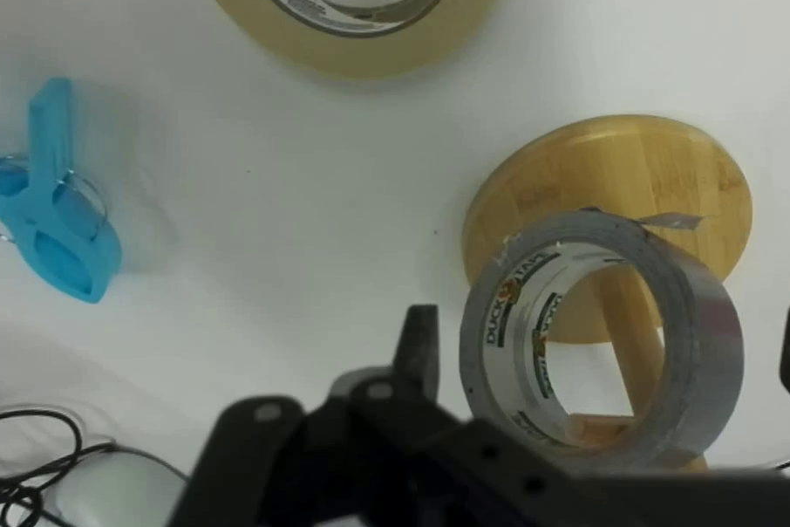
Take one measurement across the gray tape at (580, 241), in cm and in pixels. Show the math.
Physical span ≈ 11.3 cm
Opposite edges: (479, 274), (728, 418)
Span in pixels = √((728 - 479)² + (418 - 274)²) = 288 px
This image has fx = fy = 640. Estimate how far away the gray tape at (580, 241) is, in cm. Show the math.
Depth = focal length × physical span / span in pixels = 640 × 11.3 / 288 = 25.1 cm
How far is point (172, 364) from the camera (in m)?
0.42
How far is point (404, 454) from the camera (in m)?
0.10
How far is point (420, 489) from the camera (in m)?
0.10
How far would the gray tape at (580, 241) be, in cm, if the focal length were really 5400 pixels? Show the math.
Depth = focal length × physical span / span in pixels = 5400 × 11.3 / 288 = 211.9 cm
